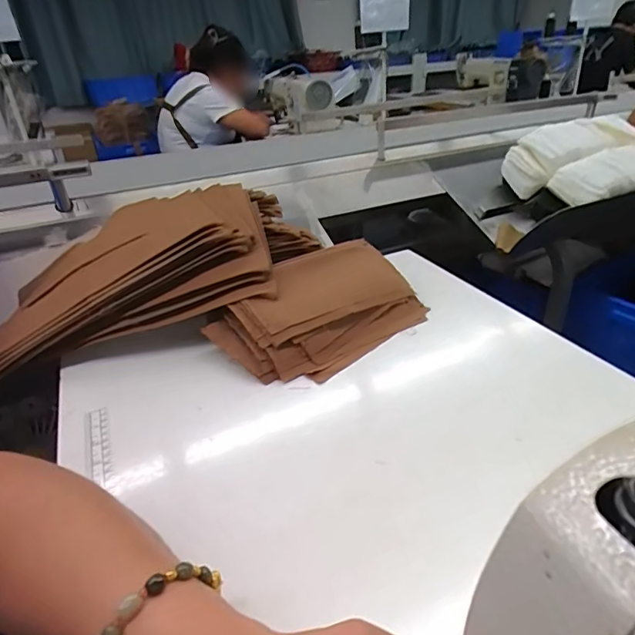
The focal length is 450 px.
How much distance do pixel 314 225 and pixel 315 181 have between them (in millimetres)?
139

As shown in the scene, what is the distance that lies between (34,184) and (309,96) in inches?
48.79

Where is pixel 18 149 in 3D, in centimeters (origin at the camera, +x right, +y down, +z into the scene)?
(-77.9, -43.7, 118.4)

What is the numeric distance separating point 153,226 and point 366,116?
5.095 ft

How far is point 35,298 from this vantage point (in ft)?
1.879

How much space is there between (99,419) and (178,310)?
14.9cm

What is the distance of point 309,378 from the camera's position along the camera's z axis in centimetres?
48.1

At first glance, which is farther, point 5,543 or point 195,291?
point 195,291

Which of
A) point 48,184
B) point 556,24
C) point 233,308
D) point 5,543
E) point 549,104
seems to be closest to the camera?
point 5,543

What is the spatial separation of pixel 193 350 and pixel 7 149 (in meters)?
1.023

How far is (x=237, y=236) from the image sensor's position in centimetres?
54.8

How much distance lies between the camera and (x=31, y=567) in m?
0.254

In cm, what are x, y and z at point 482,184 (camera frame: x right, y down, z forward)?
(41.3, -33.4, 113.9)

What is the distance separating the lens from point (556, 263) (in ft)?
3.805

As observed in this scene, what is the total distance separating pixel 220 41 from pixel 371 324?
5.683ft

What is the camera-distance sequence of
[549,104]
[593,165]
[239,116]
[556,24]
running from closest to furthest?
[593,165] < [549,104] < [239,116] < [556,24]

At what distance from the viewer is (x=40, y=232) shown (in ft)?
2.692

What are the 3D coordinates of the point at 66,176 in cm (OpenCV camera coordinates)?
(-45.7, -25.6, 82.7)

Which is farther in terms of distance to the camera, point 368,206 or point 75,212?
point 368,206

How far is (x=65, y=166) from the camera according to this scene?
82.3cm

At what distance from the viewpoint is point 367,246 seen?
642mm

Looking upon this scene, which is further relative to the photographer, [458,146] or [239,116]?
[239,116]

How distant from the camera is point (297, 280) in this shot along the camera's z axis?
0.547 m
